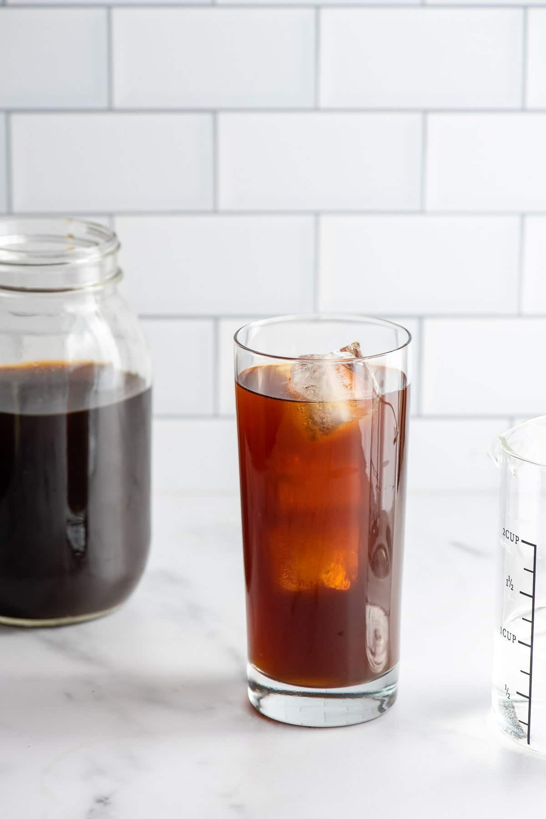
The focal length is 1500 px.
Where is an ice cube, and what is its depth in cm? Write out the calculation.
Pixel: (334, 387)
Endpoints: (294, 398), (375, 376)
Span in pixels = sqrt((375 - 294)^2 + (398 - 376)^2) = 84 px
True span: about 3.0 cm
Depth = focal length * true span / span in pixels = 1500 * 3.0 / 84 = 53.6 cm
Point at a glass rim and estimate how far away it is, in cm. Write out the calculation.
Pixel: (321, 318)
Endpoints: (233, 336), (410, 332)
Span in pixels = sqrt((410 - 233)^2 + (336 - 332)^2) = 177 px
True span: about 7.1 cm
Depth = focal length * true span / span in pixels = 1500 * 7.1 / 177 = 60.2 cm
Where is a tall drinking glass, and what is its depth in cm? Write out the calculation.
Pixel: (323, 512)
Endpoints: (323, 315), (323, 725)
Span in pixels = 725 - 315 = 410 px
True span: about 15.3 cm
Depth = focal length * true span / span in pixels = 1500 * 15.3 / 410 = 56.0 cm
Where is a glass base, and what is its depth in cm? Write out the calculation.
Pixel: (321, 700)
Endpoints: (248, 697), (394, 700)
Span in pixels = sqrt((394 - 248)^2 + (700 - 697)^2) = 146 px
True span: about 5.6 cm
Depth = focal length * true span / span in pixels = 1500 * 5.6 / 146 = 57.5 cm
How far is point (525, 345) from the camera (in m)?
0.828
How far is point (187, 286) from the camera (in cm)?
80.9
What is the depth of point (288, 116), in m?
0.781
